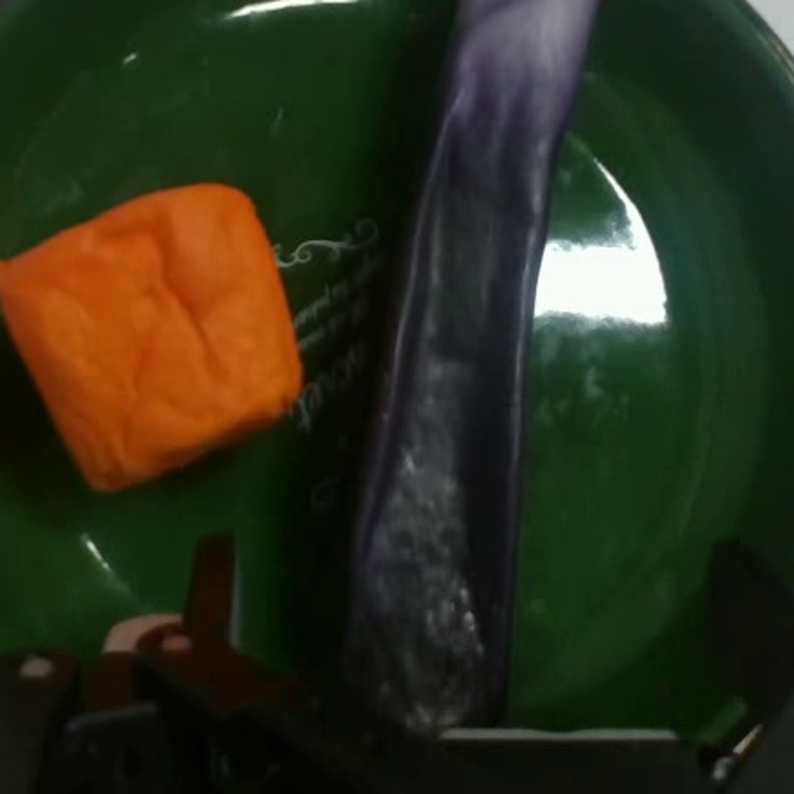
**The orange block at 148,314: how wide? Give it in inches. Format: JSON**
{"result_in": 1.9}

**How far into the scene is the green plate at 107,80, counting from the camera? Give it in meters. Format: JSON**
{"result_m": 0.245}

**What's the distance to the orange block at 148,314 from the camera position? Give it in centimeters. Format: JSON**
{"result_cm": 19.1}

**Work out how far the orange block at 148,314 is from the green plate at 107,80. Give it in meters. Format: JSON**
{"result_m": 0.080}

